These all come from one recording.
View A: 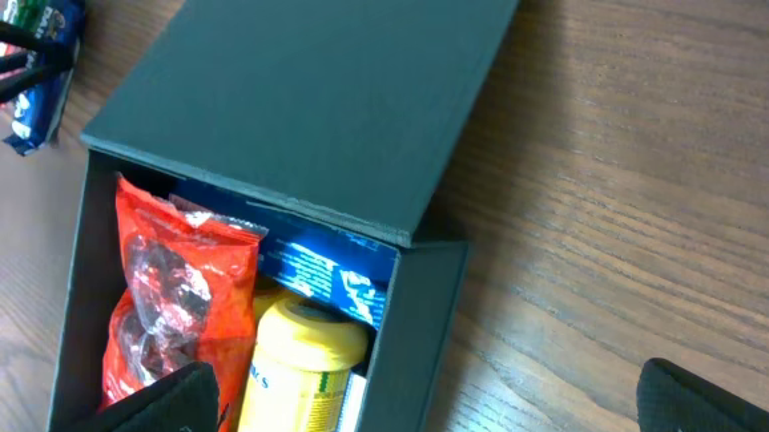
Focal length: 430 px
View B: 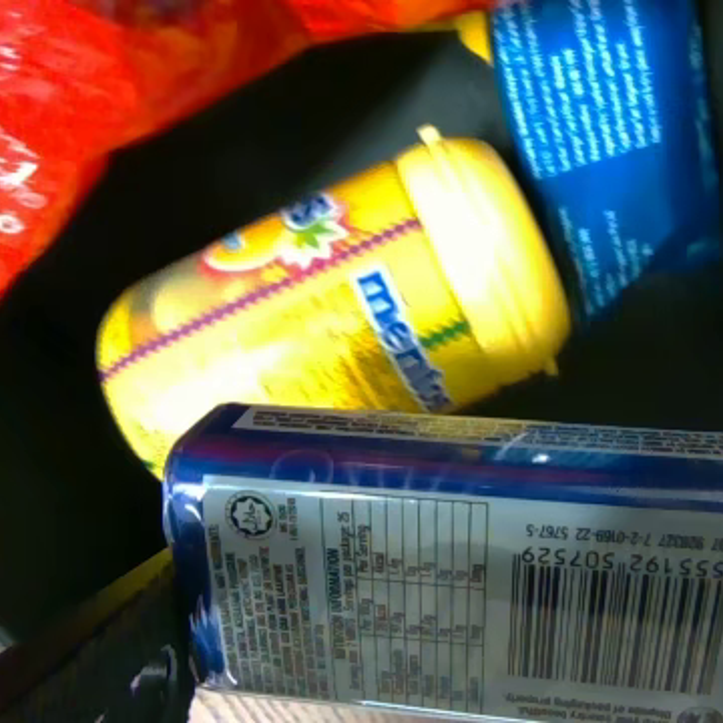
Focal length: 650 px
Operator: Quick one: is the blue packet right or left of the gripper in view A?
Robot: left
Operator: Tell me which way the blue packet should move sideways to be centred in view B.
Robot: left
